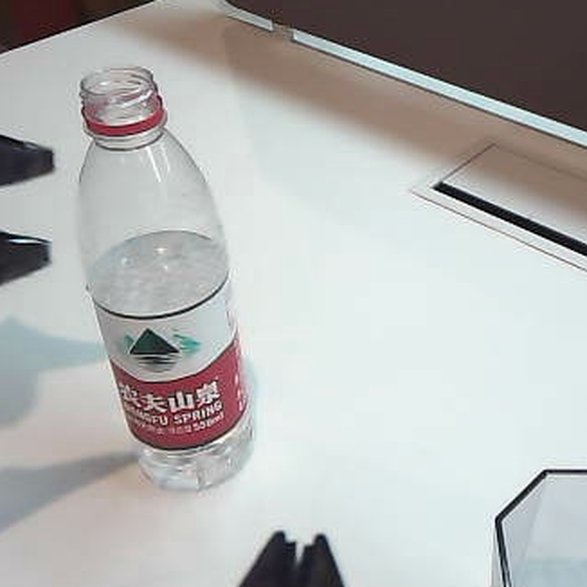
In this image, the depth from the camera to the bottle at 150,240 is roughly 33.9 centimetres.
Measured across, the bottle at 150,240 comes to 5.9 centimetres.
